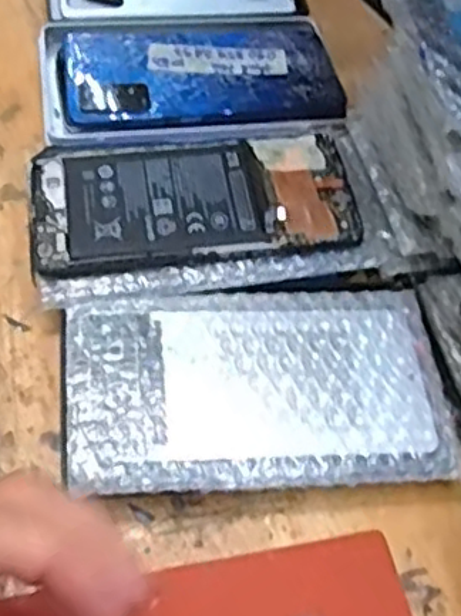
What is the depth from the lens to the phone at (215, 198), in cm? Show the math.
Edges: (30, 219), (354, 198)
Physical size parallel to the image plane ≈ 16.5 cm
Size in the image = √((354 - 30)² + (219 - 198)²) = 325 px
Focal length ≈ 830 px
Depth = focal length × physical size / size in the image = 830 × 16.5 / 325 = 42.1 cm
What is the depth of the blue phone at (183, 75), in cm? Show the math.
Edges: (57, 82), (336, 73)
Physical size parallel to the image plane ≈ 16.9 cm
Size in the image = √((336 - 57)² + (82 - 73)²) = 279 px
Depth = focal length × physical size / size in the image = 830 × 16.9 / 279 = 50.3 cm
